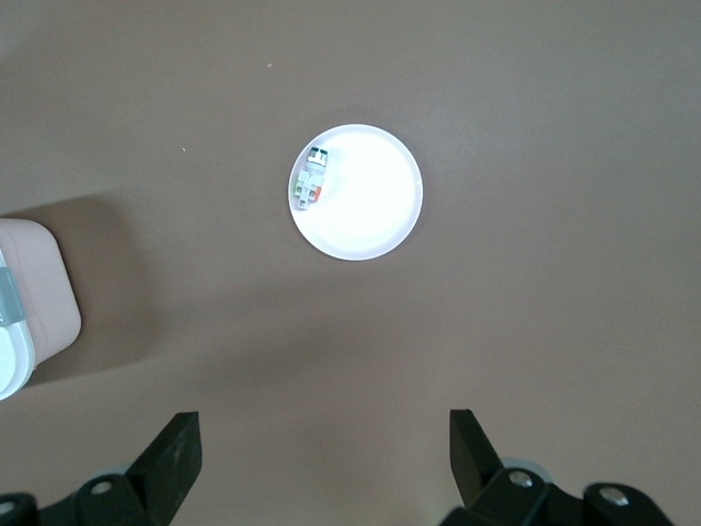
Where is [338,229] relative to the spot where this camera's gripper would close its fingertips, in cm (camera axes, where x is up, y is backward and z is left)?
(11.0, -44.1, 0.9)

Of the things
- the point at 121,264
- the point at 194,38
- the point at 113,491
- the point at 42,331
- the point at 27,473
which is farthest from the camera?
the point at 27,473

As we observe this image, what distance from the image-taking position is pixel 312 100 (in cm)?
58.3

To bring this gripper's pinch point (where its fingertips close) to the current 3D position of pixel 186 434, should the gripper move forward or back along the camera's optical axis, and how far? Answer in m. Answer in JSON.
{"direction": "back", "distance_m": 0.027}

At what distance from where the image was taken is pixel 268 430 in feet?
2.127

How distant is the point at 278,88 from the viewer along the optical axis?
0.582 meters

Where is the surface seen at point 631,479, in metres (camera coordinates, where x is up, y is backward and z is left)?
(-0.328, -0.642, -0.426)

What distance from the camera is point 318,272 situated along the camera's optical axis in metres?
0.615

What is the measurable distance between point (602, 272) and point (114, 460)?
2.606 ft

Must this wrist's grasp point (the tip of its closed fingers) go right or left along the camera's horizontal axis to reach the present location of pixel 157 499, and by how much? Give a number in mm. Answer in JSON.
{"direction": "left", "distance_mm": 44}

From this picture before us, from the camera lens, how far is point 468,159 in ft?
1.926

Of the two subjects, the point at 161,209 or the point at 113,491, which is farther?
the point at 161,209

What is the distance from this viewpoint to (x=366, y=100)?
0.581 metres

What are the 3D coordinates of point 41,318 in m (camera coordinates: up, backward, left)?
(-0.068, -0.530, 0.394)

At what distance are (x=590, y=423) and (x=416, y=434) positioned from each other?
0.262m

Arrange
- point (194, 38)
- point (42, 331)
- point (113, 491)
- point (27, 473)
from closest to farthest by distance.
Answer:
point (113, 491) → point (42, 331) → point (194, 38) → point (27, 473)

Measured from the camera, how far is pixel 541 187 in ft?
1.932

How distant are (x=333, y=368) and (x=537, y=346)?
0.301 meters

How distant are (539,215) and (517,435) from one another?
0.332 metres

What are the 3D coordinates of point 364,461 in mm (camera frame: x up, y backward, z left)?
(-304, -651, -17)

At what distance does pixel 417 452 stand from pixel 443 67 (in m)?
0.559

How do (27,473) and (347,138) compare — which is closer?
(347,138)

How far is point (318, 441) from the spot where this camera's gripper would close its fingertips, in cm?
53.0

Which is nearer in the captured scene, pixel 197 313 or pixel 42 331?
pixel 42 331

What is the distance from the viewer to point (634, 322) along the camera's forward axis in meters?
0.610

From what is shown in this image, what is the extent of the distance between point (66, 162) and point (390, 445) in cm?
63.3

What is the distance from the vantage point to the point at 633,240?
0.594 meters
